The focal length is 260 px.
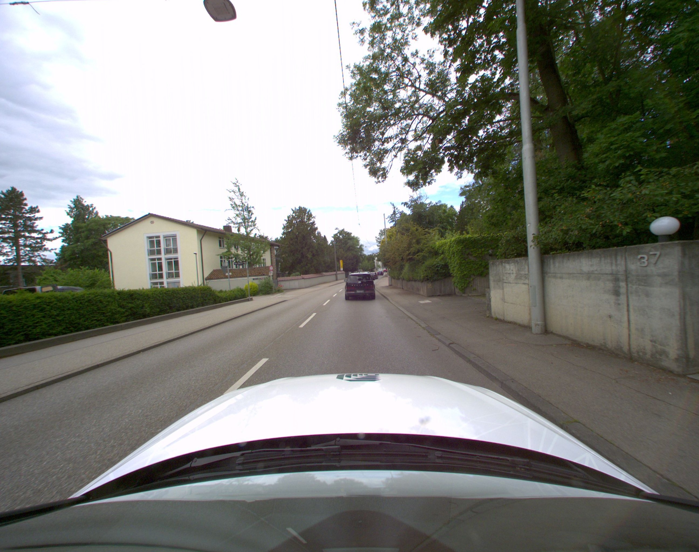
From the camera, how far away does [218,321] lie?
10180 mm

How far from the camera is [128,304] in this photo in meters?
10.0

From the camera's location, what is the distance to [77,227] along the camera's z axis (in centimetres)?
5296

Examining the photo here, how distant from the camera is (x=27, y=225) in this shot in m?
42.9

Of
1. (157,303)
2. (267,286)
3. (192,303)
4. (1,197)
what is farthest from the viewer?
(1,197)

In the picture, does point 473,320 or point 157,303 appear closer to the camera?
point 473,320

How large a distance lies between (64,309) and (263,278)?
21615 millimetres

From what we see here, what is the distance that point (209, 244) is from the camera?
3440cm

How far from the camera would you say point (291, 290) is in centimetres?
3192

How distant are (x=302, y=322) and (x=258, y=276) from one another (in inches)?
903

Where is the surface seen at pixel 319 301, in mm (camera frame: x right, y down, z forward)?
(-2097, 1604, 15973)

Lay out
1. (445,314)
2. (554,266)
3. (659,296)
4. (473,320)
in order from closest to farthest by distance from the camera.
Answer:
(659,296)
(554,266)
(473,320)
(445,314)

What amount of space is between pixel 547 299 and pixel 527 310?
678mm

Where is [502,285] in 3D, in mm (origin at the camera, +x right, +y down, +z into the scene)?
(3873, 296, 6854)

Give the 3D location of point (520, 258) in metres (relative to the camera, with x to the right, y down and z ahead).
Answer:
(3.86, -0.37, 6.08)

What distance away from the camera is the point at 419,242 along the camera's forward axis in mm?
17959

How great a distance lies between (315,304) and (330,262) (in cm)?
4636

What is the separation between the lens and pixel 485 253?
42.1 ft

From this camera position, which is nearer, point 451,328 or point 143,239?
point 451,328

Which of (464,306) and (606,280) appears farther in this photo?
(464,306)

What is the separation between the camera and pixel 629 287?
367 cm

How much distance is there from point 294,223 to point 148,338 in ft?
131

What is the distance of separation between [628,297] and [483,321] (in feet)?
11.1
